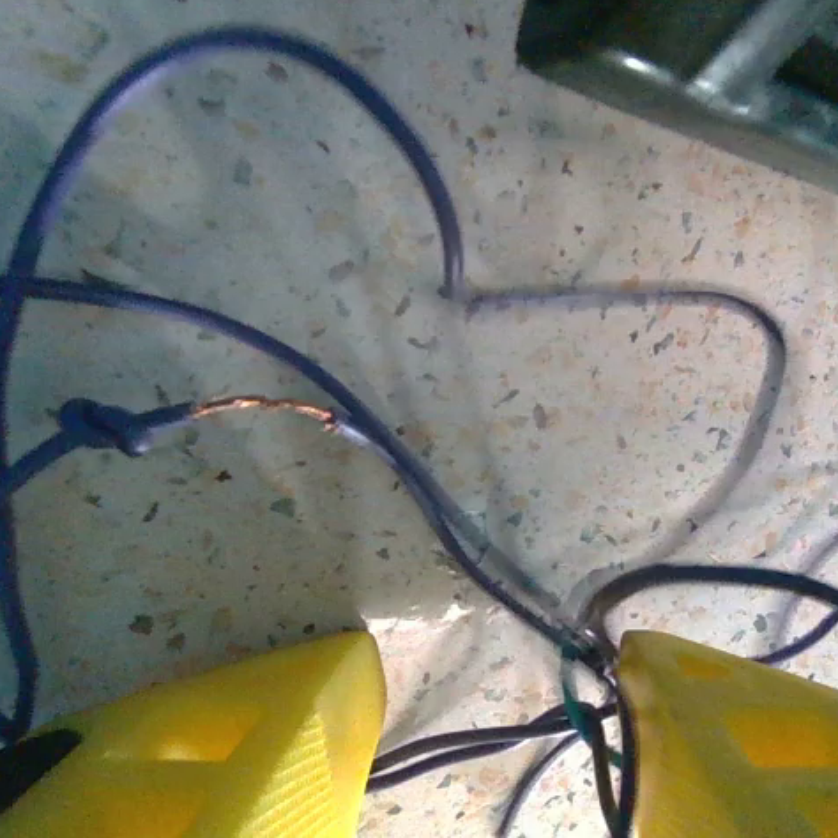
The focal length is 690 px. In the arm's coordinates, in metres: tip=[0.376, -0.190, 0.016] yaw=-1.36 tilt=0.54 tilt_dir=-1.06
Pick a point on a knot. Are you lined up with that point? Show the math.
Knot: at (103, 426)
Spot straight below the gripper: (466, 639)
Offset right in the image ≈ -0.040 m
Offset up in the image ≈ 0.039 m
Image right, in the arm's axes = (cos(yaw), sin(yaw)) = (cos(-1.36), sin(-1.36)) = (0.209, -0.978)
Image up, in the arm's axes = (-sin(yaw), cos(yaw)) = (0.978, 0.209)
Move = offset right × image right + offset up × image up = -0.040 × (0.209, -0.978) + 0.039 × (0.978, 0.209) = (0.030, 0.047) m
Target = tip + move = (0.376, -0.190) + (0.030, 0.047) = (0.406, -0.143) m
Length of the move = √(0.030² + 0.047²) = 0.056 m
Lined up (within 0.02 m)? 0.056 ≥ 0.02, so no
